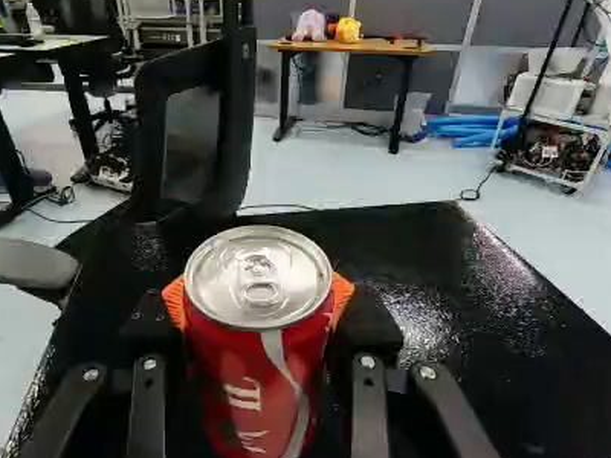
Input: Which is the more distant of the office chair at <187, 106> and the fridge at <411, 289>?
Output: the office chair
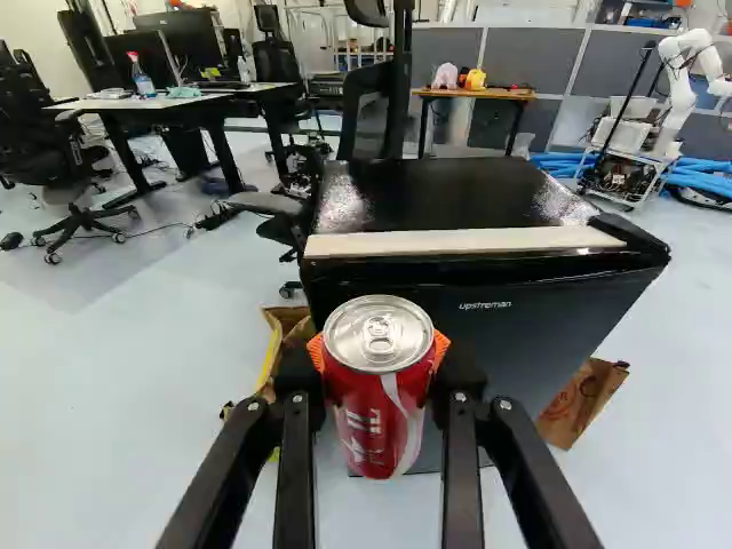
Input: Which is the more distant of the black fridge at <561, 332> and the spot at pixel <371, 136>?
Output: the spot at pixel <371, 136>
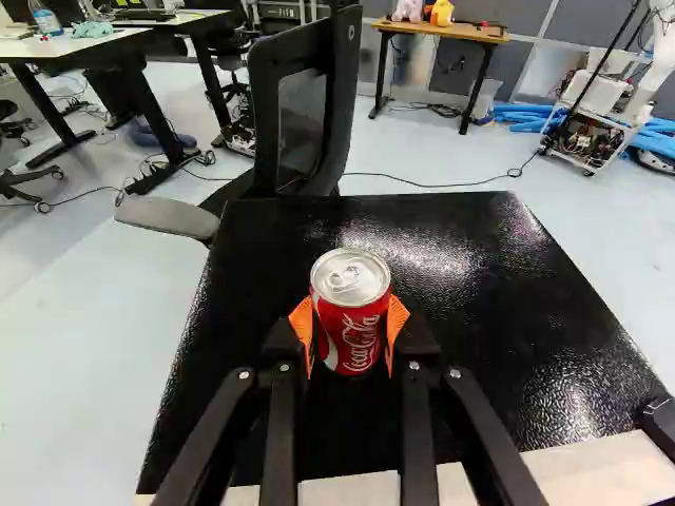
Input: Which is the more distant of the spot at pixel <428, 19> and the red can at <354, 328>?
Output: the spot at pixel <428, 19>
